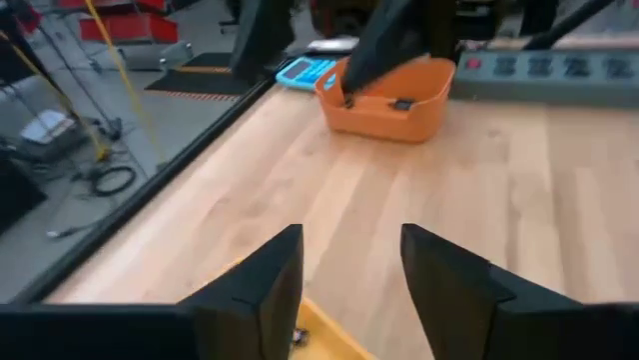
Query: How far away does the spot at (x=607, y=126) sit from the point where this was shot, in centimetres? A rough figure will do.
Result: 46 cm
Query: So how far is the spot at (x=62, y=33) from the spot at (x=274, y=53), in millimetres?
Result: 4601 mm
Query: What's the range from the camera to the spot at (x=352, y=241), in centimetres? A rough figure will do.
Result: 39 cm
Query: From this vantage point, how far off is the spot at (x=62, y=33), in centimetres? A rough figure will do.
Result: 350 cm
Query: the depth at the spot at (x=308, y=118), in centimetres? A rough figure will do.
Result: 61 cm
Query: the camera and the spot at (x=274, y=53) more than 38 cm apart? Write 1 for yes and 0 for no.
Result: 0
